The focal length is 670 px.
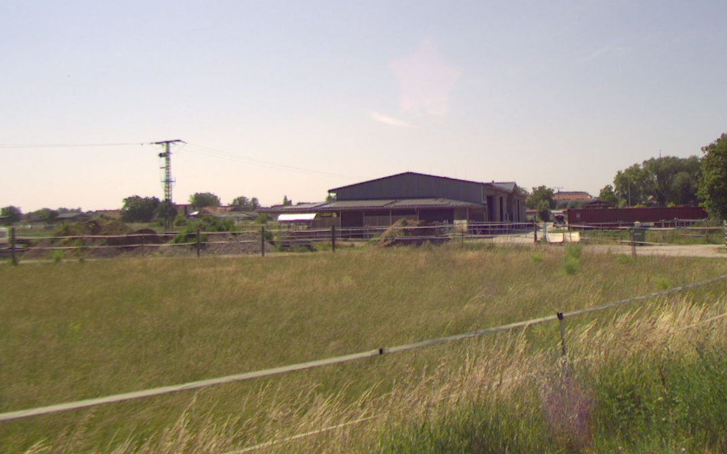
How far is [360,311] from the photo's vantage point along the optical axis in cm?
1590

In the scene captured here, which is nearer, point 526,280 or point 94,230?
point 526,280

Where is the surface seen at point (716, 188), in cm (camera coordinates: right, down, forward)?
(2880, -301, 5192)

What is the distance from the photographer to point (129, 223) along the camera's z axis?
51.7m

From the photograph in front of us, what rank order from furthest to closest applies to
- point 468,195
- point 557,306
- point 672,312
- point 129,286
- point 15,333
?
point 468,195
point 129,286
point 557,306
point 15,333
point 672,312

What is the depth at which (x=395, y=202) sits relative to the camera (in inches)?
2685

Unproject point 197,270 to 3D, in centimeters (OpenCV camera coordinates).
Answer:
(-747, 186, 3214)

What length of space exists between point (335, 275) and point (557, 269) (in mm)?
8147

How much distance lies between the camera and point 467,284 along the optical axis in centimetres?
2201

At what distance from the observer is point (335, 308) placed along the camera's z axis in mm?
17251

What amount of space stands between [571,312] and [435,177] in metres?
58.4

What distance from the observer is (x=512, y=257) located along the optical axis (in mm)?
29476

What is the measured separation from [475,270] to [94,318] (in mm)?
13169

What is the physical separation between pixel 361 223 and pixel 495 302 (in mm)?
59050

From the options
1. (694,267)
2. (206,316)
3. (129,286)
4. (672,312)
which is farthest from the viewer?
(129,286)

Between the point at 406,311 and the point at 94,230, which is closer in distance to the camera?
the point at 406,311

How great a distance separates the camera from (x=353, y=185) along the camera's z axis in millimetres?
75589

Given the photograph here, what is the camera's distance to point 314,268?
29.7m

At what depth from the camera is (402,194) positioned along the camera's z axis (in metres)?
73.8

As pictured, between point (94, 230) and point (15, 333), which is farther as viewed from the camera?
point (94, 230)

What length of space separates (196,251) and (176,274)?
39.2 feet

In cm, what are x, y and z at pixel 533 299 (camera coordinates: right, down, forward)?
(443, 182, 1715)

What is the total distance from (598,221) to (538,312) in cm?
4599
